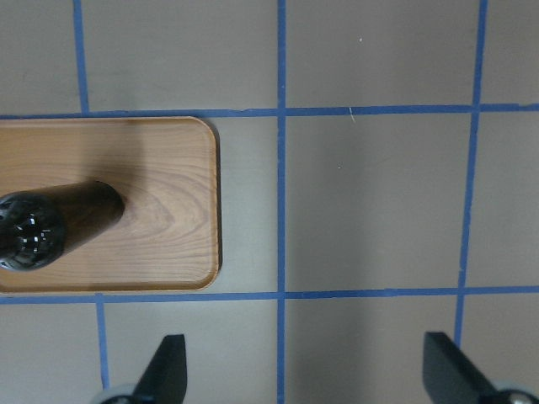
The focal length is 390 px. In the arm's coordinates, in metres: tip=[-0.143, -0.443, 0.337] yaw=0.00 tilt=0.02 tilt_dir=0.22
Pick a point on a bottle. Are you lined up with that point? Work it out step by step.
Bottle: at (51, 232)
Where the gripper would land: (277, 218)
Gap right in the picture: about -0.203 m
Gap up in the picture: about 0.017 m, ignoring height (the point only appears below the landing spot because of the viewpoint)
Picture right, in the arm's axes = (cos(yaw), sin(yaw)) = (cos(0.00), sin(0.00)) = (1.000, 0.000)
Picture up, in the arm's axes = (-sin(yaw), cos(yaw)) = (0.000, 1.000)
Move = gap right * picture right + gap up * picture up = -0.203 * (1.000, 0.000) + 0.017 * (0.000, 1.000) = (-0.203, 0.017) m
New position = tip + move = (-0.143, -0.443) + (-0.203, 0.017) = (-0.346, -0.426) m
Length of the move = sqrt((-0.203)^2 + 0.017^2) = 0.204 m
Lined up (within 0.02 m)? 0.204 >= 0.02, so no
